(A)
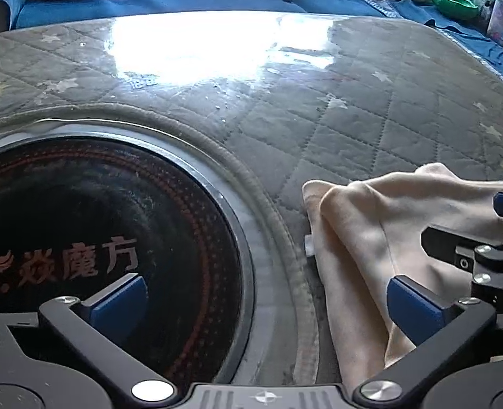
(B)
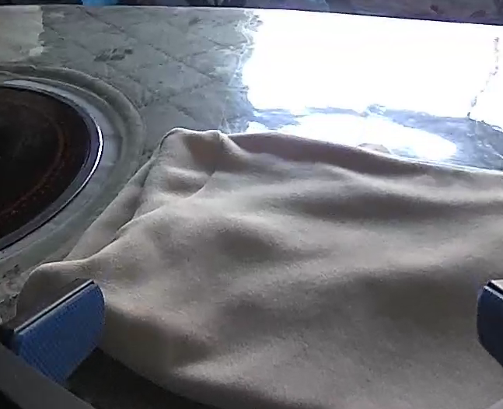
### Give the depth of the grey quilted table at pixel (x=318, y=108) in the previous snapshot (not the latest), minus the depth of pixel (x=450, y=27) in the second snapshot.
-242mm.

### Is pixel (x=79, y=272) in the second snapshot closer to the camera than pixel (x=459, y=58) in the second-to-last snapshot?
Yes.

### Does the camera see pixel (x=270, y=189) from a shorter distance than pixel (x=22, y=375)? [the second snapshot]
No.

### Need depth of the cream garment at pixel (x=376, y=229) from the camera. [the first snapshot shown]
220mm.

